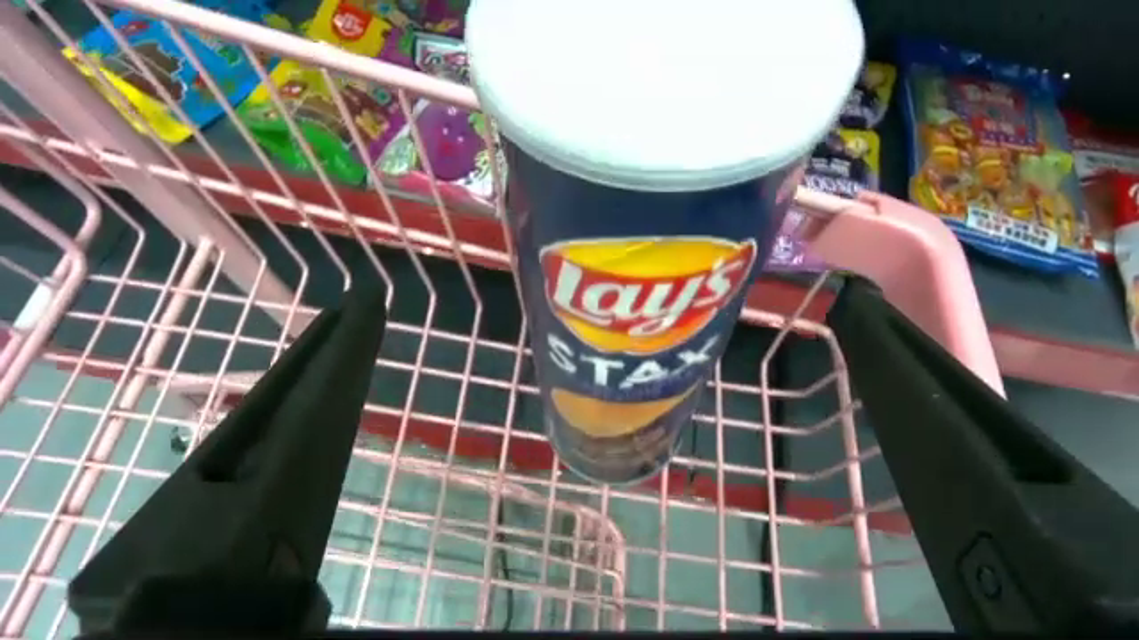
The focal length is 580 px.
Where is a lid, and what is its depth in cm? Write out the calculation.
Position in the image: (659, 95)
Edge pixels: (479, 96), (846, 96)
Span in pixels = 846 - 479 = 367 px
Real span ~ 6.4 cm
Distance from the camera = focal length * real span / span in pixels = 580 * 6.4 / 367 = 10.1 cm
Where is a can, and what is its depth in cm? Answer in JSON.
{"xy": [650, 189], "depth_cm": 9.9}
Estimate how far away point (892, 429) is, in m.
0.106
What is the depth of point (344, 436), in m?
0.106
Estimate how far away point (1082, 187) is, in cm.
51.7
